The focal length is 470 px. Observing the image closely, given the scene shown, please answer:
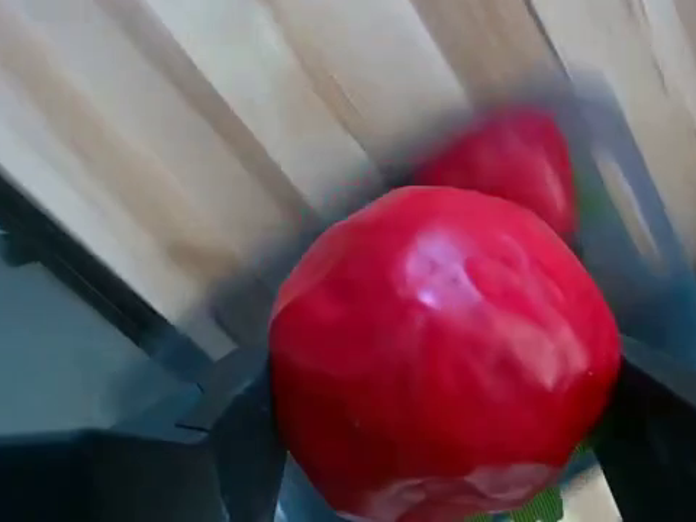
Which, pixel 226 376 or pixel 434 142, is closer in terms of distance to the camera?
pixel 226 376

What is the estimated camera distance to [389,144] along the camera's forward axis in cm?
21.6

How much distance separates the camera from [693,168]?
0.221 m

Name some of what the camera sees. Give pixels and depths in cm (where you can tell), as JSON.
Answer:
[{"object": "glossy red tomato", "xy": [447, 348], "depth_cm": 6.7}, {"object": "clear basket", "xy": [627, 218]}]

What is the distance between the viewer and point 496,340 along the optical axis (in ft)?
0.218

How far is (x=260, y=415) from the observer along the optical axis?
75 millimetres

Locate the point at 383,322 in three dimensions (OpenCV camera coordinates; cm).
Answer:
(0.5, 0.9, 7.0)

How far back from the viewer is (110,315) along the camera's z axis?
24.5 cm

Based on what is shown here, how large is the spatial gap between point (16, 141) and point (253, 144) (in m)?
0.097

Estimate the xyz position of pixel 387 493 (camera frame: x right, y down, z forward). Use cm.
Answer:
(0.6, 3.7, 7.4)

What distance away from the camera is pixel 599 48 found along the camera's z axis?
20.0 cm

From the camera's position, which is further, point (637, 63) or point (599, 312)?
point (637, 63)

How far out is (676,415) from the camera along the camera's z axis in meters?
0.063

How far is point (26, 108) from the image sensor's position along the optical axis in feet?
0.686

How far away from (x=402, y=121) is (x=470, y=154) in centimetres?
5.7

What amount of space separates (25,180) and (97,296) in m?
0.059

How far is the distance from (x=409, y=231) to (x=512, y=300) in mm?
19

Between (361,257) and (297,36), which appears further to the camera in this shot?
(297,36)
